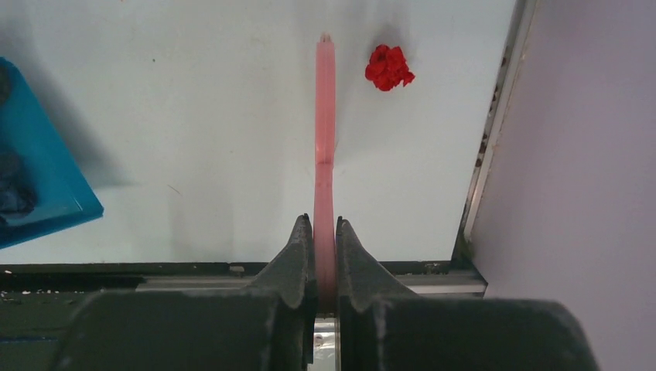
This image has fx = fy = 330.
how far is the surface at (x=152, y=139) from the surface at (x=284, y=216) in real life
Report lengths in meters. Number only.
0.132

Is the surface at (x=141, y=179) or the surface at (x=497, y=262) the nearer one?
surface at (x=141, y=179)

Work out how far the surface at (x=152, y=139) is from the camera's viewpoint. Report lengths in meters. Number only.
0.279

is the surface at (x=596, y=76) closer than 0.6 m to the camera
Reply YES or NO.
YES

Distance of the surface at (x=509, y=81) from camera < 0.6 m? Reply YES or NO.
YES

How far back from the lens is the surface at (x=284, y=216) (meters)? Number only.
0.323

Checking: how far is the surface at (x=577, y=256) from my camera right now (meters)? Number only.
0.271

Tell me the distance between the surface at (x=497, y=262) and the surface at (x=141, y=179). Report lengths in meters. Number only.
0.370

